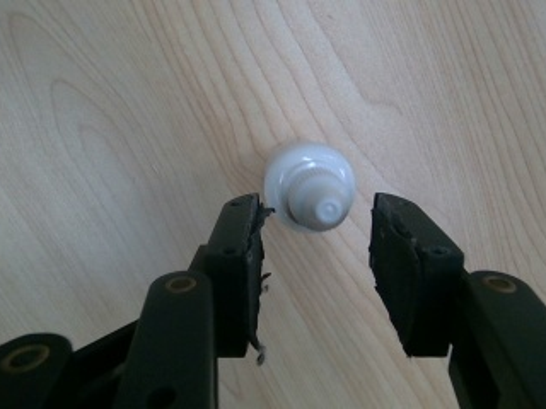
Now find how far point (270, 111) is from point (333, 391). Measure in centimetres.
Approx. 14.5 centimetres
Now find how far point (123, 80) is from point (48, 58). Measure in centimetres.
Approx. 3.2 centimetres
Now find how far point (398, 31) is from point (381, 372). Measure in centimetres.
Approx. 16.5 centimetres
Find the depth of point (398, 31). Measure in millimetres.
Approx. 157 millimetres
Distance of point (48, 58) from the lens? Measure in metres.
Approx. 0.158 metres
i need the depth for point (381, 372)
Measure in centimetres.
Approx. 19.0 centimetres
